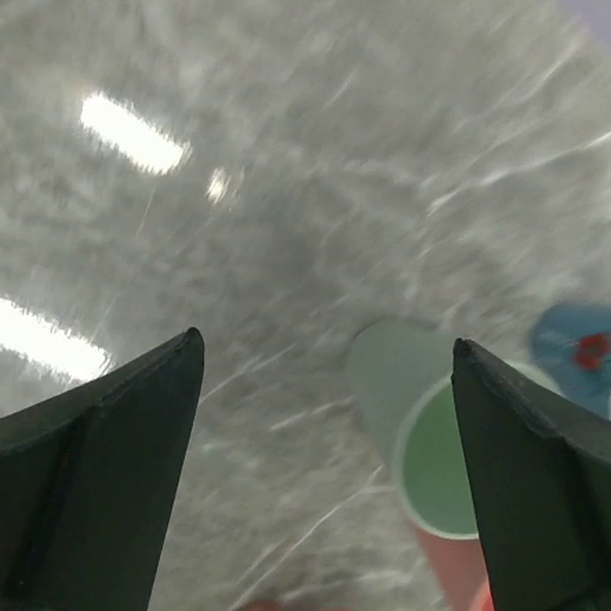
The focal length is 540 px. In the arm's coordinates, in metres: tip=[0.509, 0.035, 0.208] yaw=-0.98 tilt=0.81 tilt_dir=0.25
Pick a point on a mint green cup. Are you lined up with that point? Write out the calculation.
Mint green cup: pixel (397, 373)
Where the gripper would land if lowered straight down: (239, 273)
Error right in the image ~ 0.066 m
Error up in the image ~ -0.042 m
Image right, in the arm's axes = (cos(yaw), sin(yaw)) = (cos(-0.98), sin(-0.98)) = (0.557, -0.830)
Image up, in the arm's axes = (-sin(yaw), cos(yaw)) = (0.830, 0.557)
Move = error right * image right + error up * image up = 0.066 * (0.557, -0.830) + (-0.042) * (0.830, 0.557) = (0.002, -0.078) m
New position = tip + move = (0.509, 0.035) + (0.002, -0.078) = (0.511, -0.043) m
Distance to move = sqrt(0.002**2 + (-0.078)**2) = 0.078 m
Lined up (within 0.02 m)? 0.078 >= 0.02, so no
